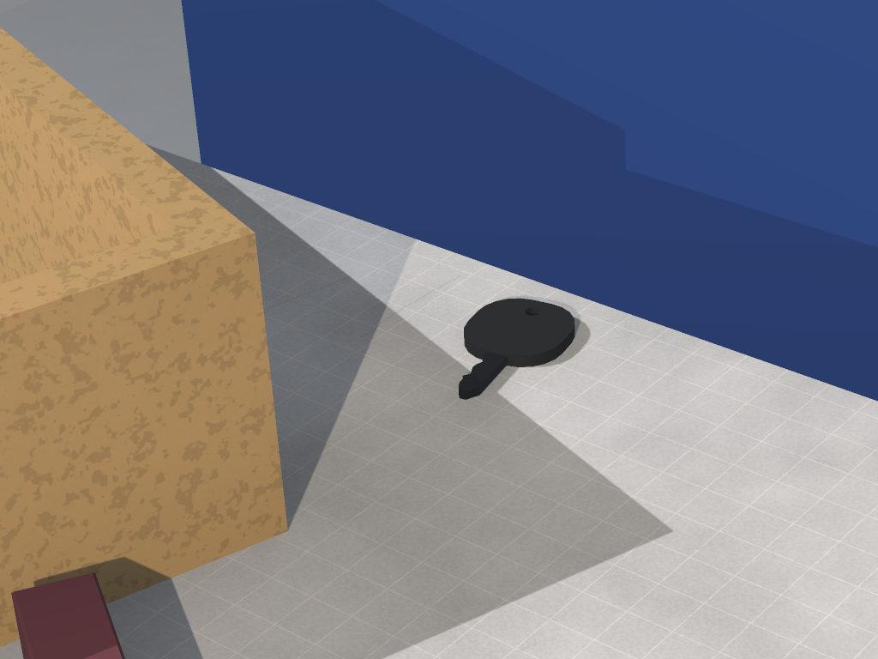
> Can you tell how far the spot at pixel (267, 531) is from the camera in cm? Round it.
That's 52 cm.
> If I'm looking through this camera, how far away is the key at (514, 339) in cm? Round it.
Depth: 58 cm.
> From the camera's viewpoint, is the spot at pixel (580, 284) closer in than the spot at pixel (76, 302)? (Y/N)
N
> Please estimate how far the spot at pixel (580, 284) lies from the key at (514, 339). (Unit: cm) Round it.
That's roughly 52 cm.
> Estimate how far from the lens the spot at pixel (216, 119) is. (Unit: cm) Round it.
Somewhere near 121 cm.
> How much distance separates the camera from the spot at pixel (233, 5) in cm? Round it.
Close to 116 cm.
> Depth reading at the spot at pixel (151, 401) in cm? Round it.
49 cm.
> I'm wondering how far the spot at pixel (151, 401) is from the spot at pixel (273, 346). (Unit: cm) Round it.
Around 10 cm, point to point.
